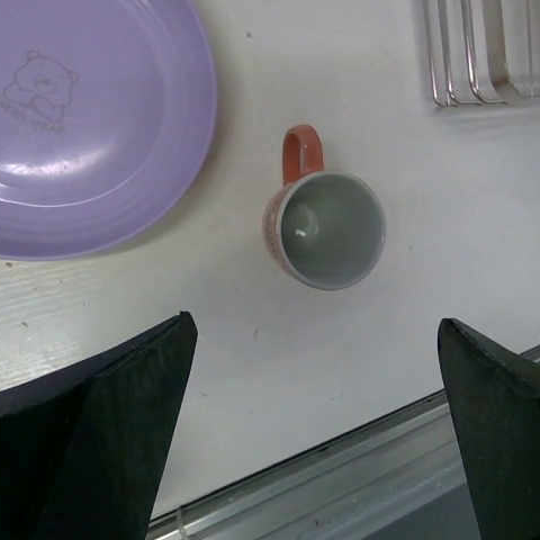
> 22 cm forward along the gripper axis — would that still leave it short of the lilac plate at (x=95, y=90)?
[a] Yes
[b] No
b
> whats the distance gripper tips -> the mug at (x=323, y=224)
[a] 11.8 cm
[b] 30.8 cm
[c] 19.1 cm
c
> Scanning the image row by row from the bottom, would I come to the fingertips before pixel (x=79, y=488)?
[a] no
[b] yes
a
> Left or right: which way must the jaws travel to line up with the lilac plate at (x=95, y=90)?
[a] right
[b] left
b
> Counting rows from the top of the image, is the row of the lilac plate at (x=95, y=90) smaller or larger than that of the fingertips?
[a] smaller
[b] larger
a
